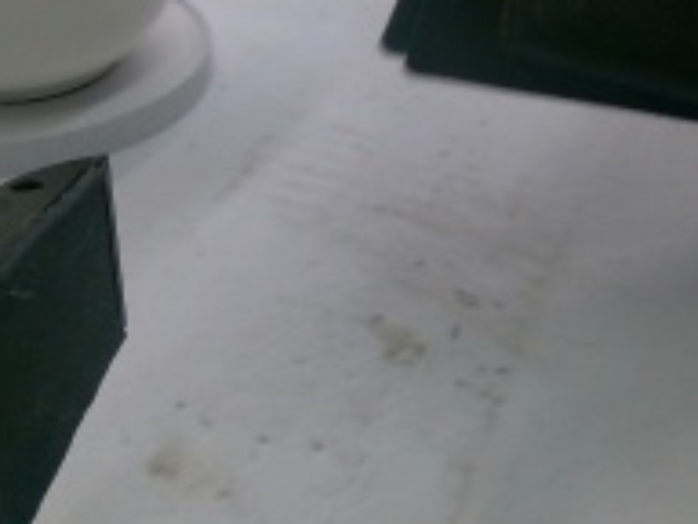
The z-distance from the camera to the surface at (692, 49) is 0.195m.
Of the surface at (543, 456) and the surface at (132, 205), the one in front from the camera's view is the surface at (543, 456).
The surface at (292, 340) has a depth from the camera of 0.241m.
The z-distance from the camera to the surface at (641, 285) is 0.269m.
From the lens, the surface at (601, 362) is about 0.241m away.
